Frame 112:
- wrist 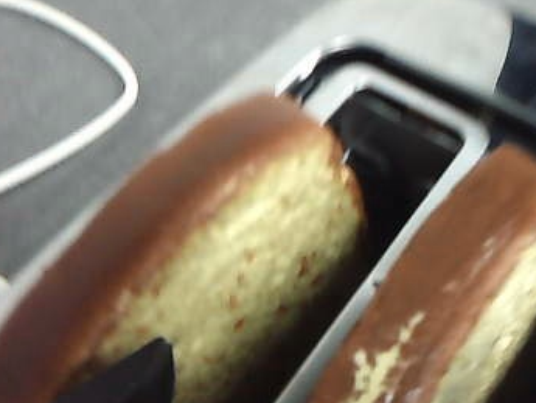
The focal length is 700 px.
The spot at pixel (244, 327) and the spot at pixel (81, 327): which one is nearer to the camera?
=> The spot at pixel (81, 327).
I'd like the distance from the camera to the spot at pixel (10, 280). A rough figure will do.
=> 39cm.
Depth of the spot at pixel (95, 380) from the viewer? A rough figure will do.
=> 11cm.
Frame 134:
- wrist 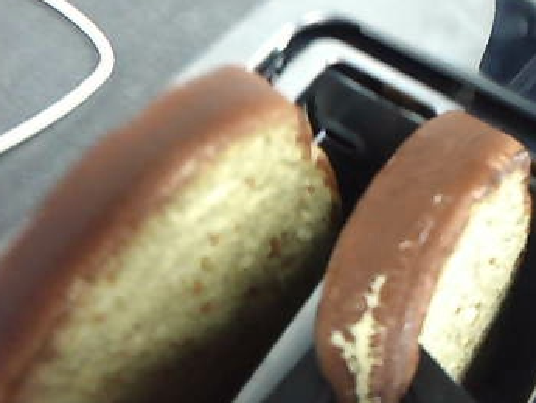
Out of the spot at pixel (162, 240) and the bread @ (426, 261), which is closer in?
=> The bread @ (426, 261).
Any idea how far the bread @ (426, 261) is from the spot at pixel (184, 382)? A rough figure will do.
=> 8cm.
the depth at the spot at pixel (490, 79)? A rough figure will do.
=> 19cm.
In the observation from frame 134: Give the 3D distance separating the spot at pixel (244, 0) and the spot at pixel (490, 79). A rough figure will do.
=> 31cm.
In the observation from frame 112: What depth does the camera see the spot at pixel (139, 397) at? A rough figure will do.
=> 11cm.
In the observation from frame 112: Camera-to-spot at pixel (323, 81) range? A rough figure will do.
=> 20cm.
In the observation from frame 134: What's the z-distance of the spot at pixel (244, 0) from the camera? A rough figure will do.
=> 48cm.
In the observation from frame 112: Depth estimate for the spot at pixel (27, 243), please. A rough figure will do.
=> 41cm.
